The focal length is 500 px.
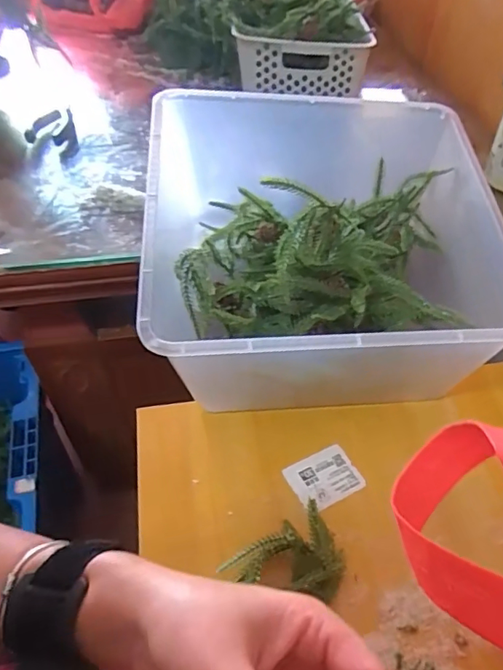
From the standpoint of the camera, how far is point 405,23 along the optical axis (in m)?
1.20

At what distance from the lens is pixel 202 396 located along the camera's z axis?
44.3 centimetres

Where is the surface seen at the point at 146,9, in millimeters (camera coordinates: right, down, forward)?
(-193, -628, 1091)

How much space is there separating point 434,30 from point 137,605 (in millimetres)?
1270

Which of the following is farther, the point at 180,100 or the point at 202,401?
the point at 180,100

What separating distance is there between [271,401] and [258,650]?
0.875 feet

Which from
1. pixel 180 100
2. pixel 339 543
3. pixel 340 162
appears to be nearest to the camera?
pixel 339 543

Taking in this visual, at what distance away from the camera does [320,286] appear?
0.44m

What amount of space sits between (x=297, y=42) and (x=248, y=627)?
2.613 ft

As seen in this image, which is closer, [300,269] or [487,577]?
[487,577]

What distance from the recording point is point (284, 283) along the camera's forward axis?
1.496ft

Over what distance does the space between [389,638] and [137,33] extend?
1.17 m

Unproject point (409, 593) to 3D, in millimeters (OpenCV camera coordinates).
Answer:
(118, 194, 344)

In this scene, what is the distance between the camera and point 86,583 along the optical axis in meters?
0.24

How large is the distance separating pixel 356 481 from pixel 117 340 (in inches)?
16.27

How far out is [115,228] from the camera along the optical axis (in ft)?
2.06

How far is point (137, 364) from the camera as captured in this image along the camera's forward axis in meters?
0.74

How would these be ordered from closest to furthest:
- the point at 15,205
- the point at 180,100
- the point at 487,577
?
1. the point at 487,577
2. the point at 180,100
3. the point at 15,205

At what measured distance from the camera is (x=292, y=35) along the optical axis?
781 mm

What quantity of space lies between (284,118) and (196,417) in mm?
314

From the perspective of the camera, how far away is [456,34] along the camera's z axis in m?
1.10

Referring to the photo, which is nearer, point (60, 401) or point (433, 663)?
point (433, 663)

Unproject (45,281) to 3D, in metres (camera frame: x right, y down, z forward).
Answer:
(-0.223, -0.055, 0.603)
